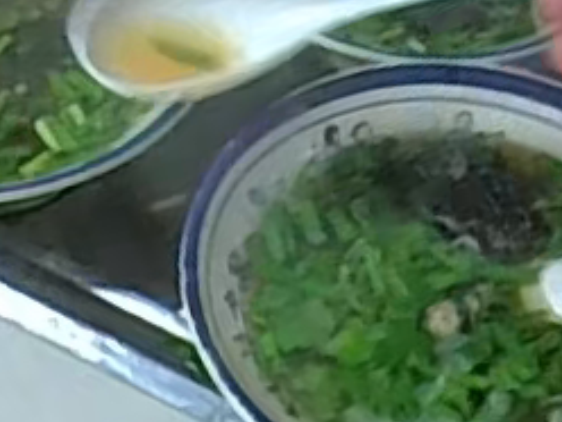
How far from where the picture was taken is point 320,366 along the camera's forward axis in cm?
44.7

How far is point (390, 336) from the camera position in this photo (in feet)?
1.491

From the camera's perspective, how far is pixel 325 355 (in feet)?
1.476

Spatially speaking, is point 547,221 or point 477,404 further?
point 547,221

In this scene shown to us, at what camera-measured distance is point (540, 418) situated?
437mm

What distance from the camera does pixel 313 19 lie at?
1.343ft

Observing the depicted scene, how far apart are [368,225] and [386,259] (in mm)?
17

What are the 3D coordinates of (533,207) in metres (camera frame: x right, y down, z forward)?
(0.095, -0.001, 0.490)

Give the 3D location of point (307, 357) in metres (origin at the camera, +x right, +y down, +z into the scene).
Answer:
(0.009, 0.051, 0.449)

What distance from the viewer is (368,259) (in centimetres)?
47.6

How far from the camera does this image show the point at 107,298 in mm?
525

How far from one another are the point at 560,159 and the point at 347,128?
3.29 inches

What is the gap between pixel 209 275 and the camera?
455 millimetres

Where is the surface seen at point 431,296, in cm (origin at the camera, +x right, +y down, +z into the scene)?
(5.4, 3.1, 46.6)

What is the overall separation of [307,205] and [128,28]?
112 millimetres

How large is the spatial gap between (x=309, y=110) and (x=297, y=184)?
0.034 meters

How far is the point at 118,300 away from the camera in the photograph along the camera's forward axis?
0.524 m

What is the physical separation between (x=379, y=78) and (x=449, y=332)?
0.383 ft

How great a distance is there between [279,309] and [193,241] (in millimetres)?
39
